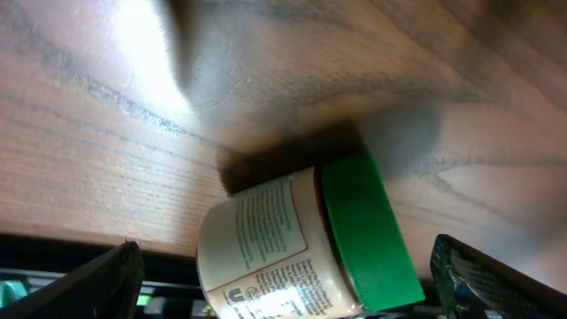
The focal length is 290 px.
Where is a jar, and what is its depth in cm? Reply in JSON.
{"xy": [304, 257], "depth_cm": 11.1}
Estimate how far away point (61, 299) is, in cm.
6.2
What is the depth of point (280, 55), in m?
0.102
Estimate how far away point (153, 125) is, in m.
0.122
